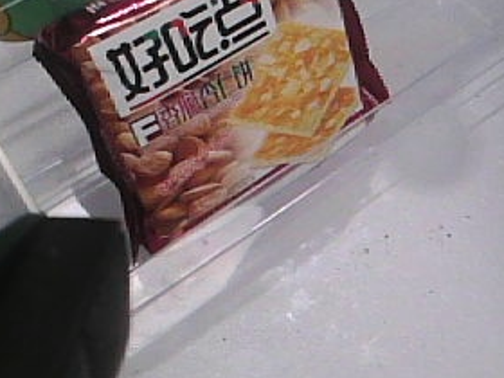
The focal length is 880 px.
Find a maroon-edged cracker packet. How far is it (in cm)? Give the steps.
Pixel: (218, 72)
Edge pixels: (93, 142), (353, 6)
Apparent size = sqrt((353 - 93)**2 + (142 - 6)**2) = 293 px
Real size ~ 13.5 cm
Depth = focal length * real size / apparent size = 880 * 13.5 / 293 = 40.5 cm
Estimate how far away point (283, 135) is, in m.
0.420
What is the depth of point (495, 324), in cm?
40.1
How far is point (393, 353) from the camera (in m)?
0.393
